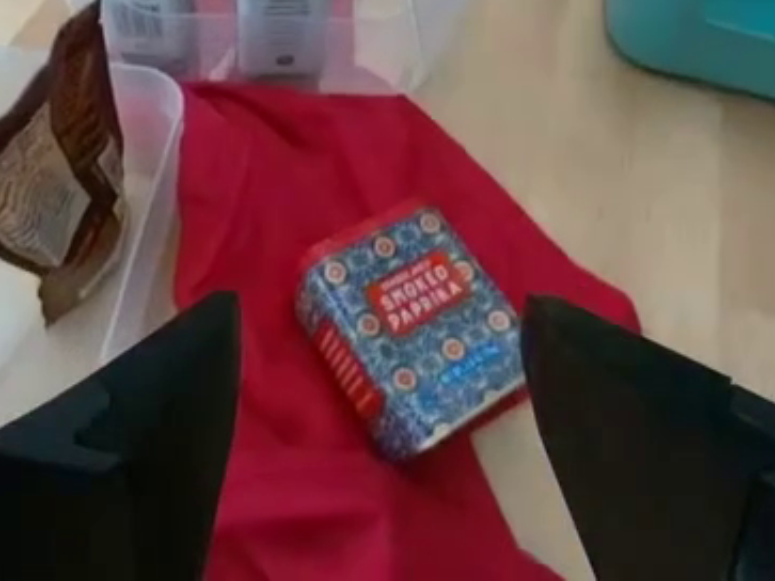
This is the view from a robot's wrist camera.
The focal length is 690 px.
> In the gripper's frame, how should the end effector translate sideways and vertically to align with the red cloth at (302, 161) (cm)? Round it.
Shift 1 cm left and 4 cm down.
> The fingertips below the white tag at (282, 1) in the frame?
Yes.
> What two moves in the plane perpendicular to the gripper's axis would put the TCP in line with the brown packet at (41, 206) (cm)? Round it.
You'd move 10 cm left and 3 cm down.
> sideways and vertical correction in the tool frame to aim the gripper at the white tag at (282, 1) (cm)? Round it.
It's 2 cm left and 4 cm up in the gripper's frame.
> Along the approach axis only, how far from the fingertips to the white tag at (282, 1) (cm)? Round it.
I'd say 22 cm.
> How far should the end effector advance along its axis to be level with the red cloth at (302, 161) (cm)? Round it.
The red cloth at (302, 161) is 22 cm ahead.
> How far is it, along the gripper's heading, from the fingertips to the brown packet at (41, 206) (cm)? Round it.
That'd be 13 cm.
